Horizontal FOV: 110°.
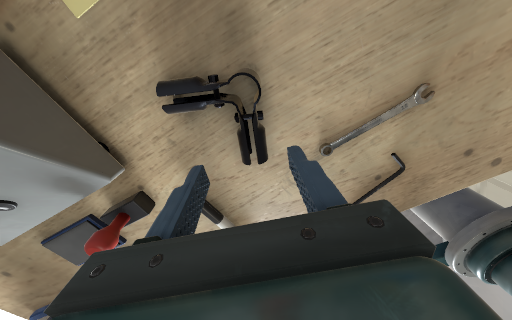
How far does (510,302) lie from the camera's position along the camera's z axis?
4.297 feet

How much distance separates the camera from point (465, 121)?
0.741ft

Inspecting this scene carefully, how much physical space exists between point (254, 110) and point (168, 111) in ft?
0.284

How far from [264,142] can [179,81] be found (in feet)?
0.337

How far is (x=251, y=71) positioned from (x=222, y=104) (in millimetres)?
43

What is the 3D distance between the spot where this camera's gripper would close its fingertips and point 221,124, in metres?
0.086

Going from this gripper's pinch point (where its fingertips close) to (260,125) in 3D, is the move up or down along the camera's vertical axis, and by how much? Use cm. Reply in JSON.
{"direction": "up", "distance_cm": 4.2}

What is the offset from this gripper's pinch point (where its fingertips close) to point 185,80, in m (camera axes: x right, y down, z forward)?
(-0.059, -0.080, 0.016)

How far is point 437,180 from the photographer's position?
0.267 meters

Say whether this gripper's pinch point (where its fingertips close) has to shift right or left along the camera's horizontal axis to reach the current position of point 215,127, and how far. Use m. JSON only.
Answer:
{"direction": "left", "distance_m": 0.041}

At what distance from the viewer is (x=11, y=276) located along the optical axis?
0.331 m

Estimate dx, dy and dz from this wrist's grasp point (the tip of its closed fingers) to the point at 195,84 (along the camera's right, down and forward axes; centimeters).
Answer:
(-4.8, -7.5, 1.4)

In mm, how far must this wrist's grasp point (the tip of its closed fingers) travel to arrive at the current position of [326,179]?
71

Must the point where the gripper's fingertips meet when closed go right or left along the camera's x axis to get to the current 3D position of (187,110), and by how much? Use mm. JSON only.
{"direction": "left", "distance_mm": 61}

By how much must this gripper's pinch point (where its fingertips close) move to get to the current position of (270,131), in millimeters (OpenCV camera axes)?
(25, -40, 70)

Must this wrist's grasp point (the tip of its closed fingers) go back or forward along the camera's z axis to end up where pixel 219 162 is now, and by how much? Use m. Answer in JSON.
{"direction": "forward", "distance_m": 0.087}

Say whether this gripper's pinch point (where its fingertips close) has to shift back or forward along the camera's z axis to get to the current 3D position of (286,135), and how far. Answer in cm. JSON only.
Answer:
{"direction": "forward", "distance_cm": 7.3}

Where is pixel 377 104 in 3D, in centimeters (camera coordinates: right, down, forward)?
(14.3, -6.5, 21.2)

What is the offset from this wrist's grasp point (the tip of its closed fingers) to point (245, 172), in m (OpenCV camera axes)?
(-0.007, 0.012, 0.096)

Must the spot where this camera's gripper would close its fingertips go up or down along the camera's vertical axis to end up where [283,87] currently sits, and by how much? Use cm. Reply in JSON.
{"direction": "up", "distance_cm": 8.5}
